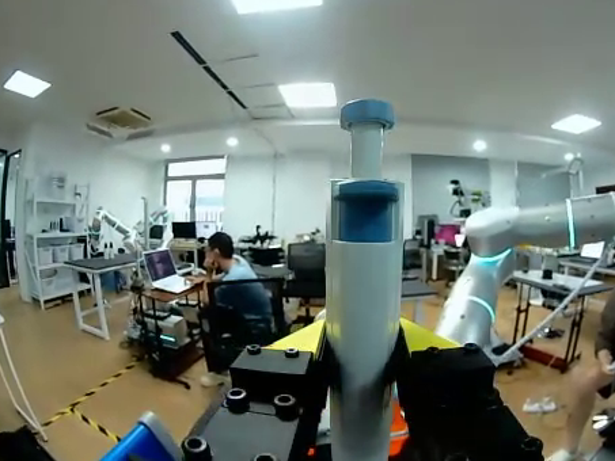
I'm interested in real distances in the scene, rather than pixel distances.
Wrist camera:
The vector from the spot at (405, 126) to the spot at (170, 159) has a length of 5.0 meters.
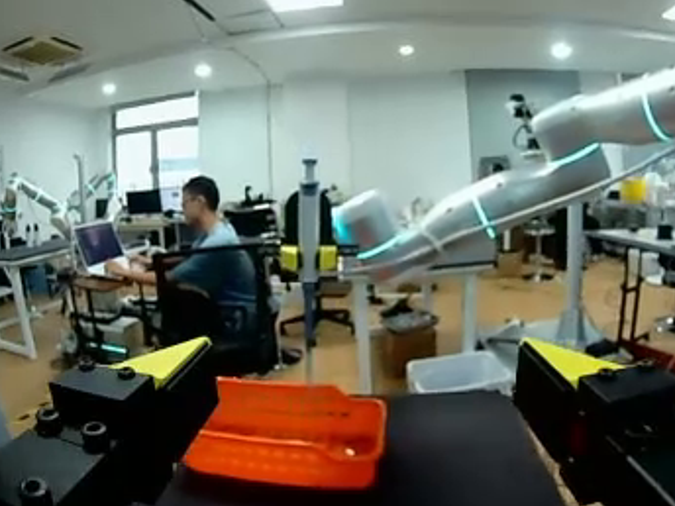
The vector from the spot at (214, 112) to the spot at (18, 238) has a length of 3.3 meters.
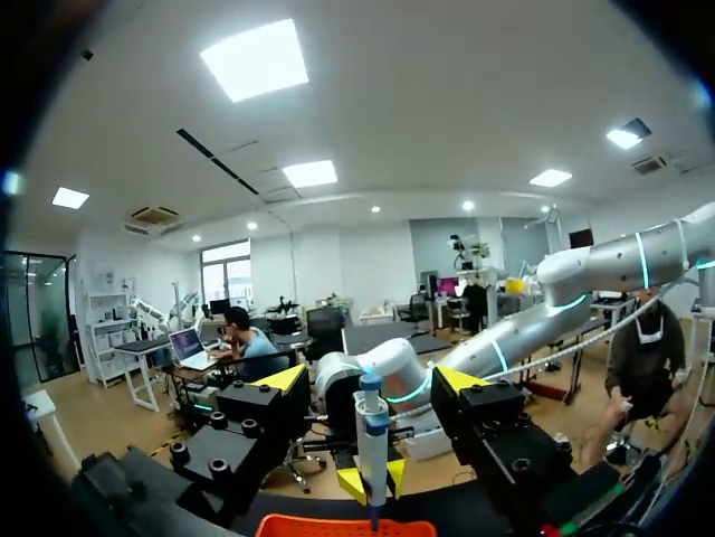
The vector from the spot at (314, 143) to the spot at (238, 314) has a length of 1.7 meters.
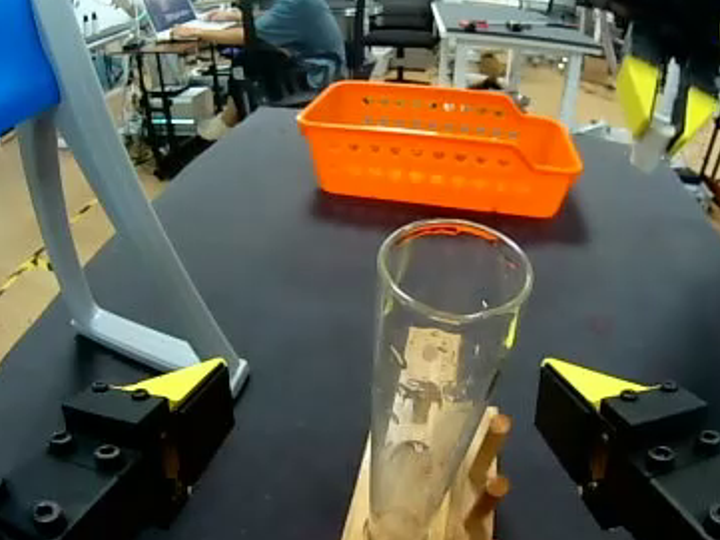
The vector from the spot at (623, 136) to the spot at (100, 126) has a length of 2.7 meters.
